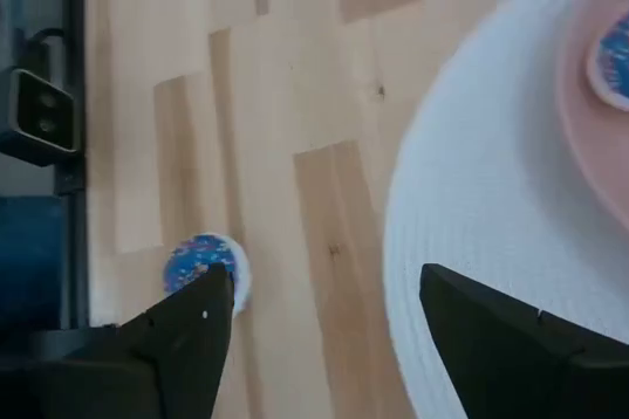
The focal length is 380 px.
1. Suppose a fan blew on the blue iced donut @ (x=627, y=54) from the side that faces the centre of the picture. Which way would it get pushed, left or right?
Right.
2. If the robot was trying to centre the blue iced donut @ (x=627, y=54), did its aim overshoot to the left?
Yes.
